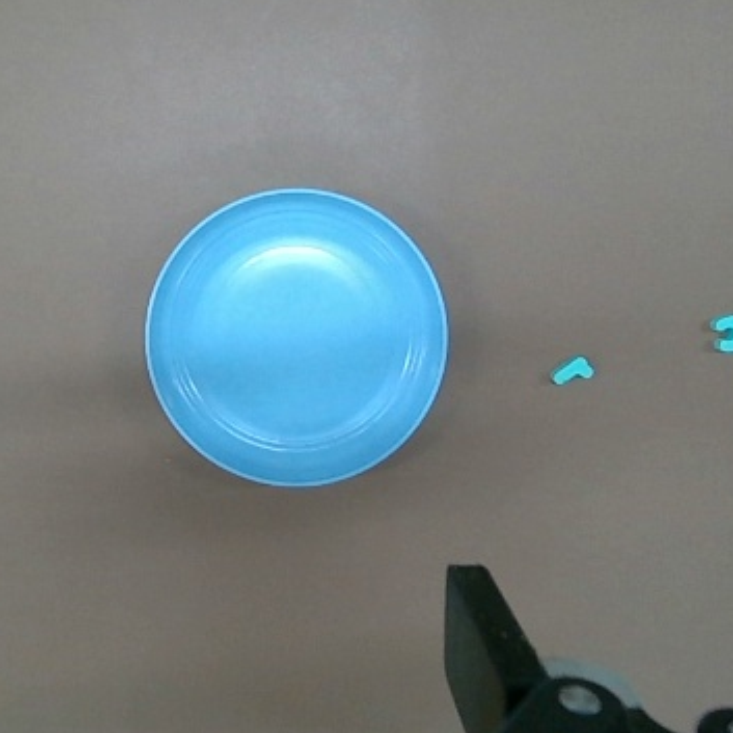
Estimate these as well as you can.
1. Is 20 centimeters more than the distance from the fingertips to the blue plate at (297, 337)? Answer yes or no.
No
